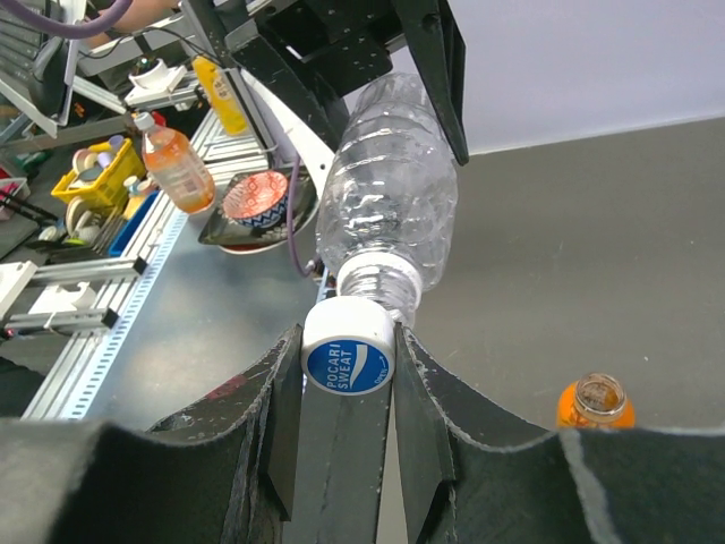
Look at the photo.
Query: If a marble started at the squat orange bottle at (595, 401) and rolled straight toward the right edge of the photo, would it cross the photo's centre line?
Result: No.
Query: Trimming the picture from its left side, which would disappear sooner: the white cap at (348, 337) or the squat orange bottle at (595, 401)?
Result: The white cap.
Query: Which wording, closer to or farther from, turns 'the squat orange bottle at (595, 401) is ___ the lens than the white cap at (348, 337)' into a correct statement?
Result: Farther from.
